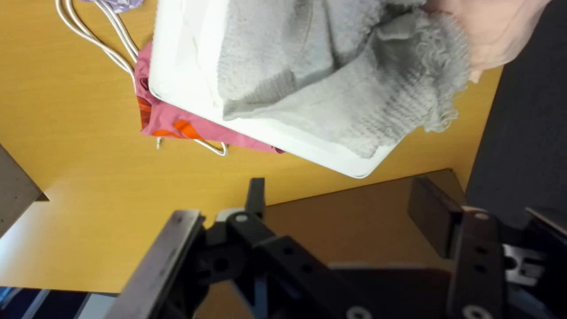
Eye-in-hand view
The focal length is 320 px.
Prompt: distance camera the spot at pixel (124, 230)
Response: 80.5 centimetres

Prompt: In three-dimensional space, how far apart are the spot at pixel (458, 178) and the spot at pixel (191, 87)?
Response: 48.2 centimetres

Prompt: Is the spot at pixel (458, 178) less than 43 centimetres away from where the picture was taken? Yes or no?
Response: no

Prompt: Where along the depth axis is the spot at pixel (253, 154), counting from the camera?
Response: 59.2 centimetres

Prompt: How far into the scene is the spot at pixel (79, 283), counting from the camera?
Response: 103.5 centimetres

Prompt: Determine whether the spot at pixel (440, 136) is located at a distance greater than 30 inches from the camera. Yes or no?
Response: no

